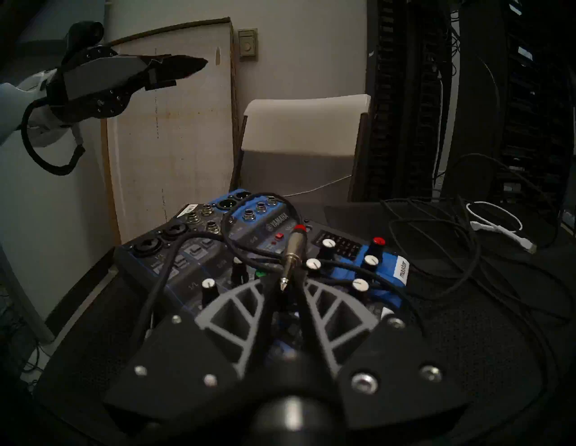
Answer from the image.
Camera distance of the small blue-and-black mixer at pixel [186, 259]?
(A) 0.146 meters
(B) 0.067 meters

A

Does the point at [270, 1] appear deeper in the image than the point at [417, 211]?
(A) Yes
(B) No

A

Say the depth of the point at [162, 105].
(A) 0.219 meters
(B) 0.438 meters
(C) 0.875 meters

C

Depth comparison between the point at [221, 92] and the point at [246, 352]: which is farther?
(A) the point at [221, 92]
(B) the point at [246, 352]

A

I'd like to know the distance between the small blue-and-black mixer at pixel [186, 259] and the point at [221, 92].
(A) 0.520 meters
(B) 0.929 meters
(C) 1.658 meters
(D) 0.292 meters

B

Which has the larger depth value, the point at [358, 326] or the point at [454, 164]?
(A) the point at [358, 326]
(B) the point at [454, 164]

B

